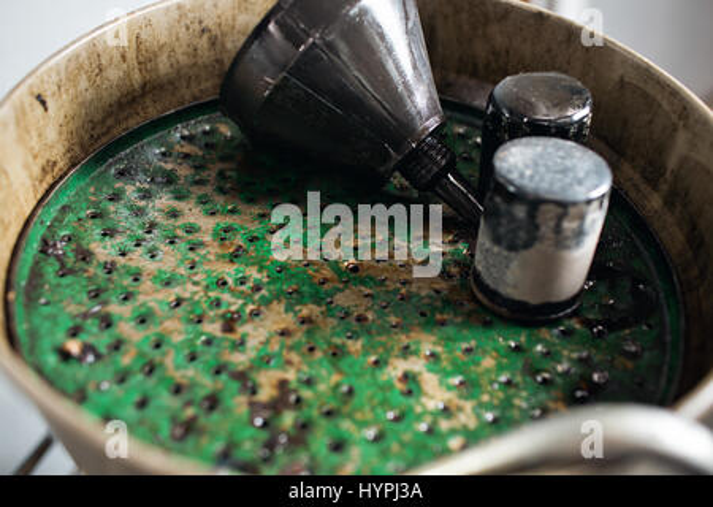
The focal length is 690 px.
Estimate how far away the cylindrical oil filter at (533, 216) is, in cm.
57.9
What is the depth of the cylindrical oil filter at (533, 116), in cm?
67.2
